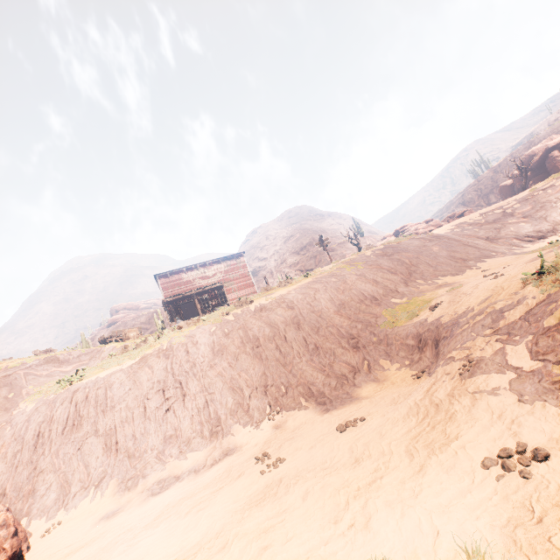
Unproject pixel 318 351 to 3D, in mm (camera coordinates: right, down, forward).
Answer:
(1773, 3247, 12750)

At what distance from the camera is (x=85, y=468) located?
1052 cm

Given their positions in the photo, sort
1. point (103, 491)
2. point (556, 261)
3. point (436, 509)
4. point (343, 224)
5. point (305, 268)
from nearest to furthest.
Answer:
point (436, 509)
point (556, 261)
point (103, 491)
point (305, 268)
point (343, 224)

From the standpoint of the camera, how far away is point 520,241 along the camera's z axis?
2186 centimetres

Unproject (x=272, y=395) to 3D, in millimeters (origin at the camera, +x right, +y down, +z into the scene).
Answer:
(-304, 4697, 11430)

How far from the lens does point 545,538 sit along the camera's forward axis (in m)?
2.69

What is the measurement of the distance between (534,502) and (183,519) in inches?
249

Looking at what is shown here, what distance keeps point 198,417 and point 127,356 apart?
7.60 m

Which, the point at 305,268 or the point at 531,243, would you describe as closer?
the point at 531,243

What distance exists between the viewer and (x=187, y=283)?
102ft

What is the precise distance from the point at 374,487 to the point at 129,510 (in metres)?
7.35

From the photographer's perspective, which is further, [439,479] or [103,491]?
[103,491]

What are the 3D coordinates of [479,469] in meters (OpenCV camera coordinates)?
(2.75, 2.62, 3.87)

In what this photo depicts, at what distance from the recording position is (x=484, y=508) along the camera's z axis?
3275 mm

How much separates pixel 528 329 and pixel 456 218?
37.7 meters

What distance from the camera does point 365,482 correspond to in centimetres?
469

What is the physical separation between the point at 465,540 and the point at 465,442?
1825mm

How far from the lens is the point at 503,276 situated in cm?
917

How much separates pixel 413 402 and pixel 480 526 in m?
3.40

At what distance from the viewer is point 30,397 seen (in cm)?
1535

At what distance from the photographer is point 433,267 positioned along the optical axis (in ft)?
54.7

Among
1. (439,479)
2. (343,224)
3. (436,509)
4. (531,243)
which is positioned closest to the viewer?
(436,509)

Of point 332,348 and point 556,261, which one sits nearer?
point 556,261
